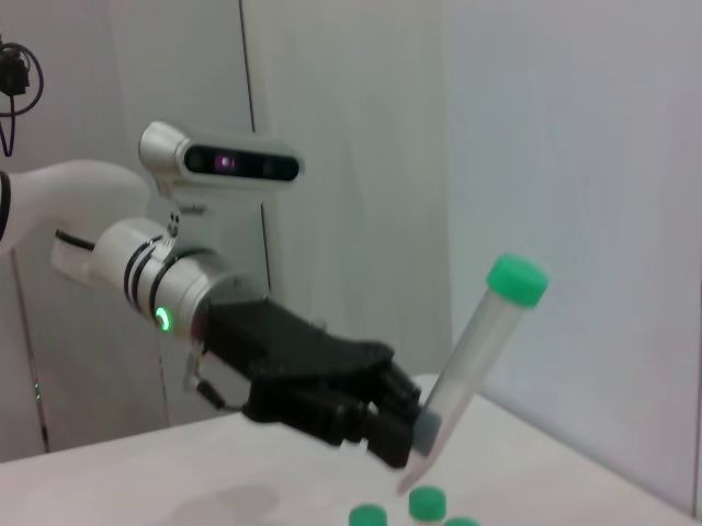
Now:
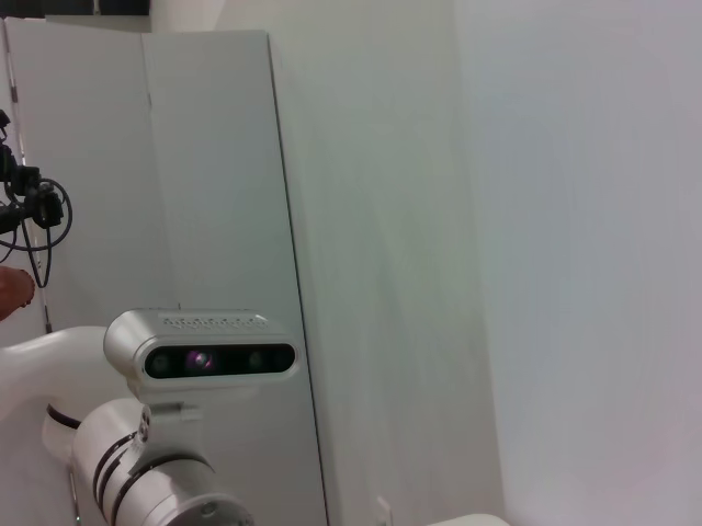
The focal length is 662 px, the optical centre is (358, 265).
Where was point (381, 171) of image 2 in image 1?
[349, 57]
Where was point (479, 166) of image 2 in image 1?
[451, 46]
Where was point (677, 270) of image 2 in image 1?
[623, 141]
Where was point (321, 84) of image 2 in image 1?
out of view
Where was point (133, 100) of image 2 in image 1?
out of view
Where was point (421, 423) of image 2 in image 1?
[378, 302]
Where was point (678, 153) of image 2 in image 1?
[635, 33]
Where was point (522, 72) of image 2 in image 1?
out of view
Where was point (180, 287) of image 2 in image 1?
[141, 169]
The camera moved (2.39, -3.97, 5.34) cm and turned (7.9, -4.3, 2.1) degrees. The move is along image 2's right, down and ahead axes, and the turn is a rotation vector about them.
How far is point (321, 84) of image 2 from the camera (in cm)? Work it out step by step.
Same point in image 1: out of view, so can't triangulate
Depth ≈ 137.6 cm
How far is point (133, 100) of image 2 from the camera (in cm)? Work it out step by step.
Same point in image 1: out of view, so can't triangulate
Depth ≈ 153.1 cm
